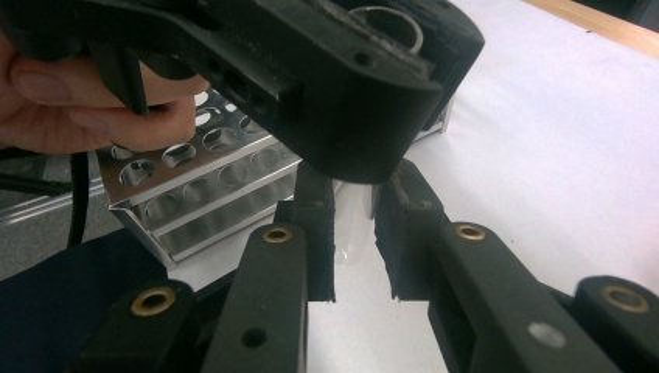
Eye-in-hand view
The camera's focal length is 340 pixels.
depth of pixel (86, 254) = 268 millimeters.
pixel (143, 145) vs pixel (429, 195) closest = Pixel (429, 195).
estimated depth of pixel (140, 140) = 132 millimeters.
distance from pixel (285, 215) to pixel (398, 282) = 33 millimeters.
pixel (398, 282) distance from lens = 82 millimeters.
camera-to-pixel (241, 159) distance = 223 millimeters.
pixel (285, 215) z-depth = 88 millimeters.
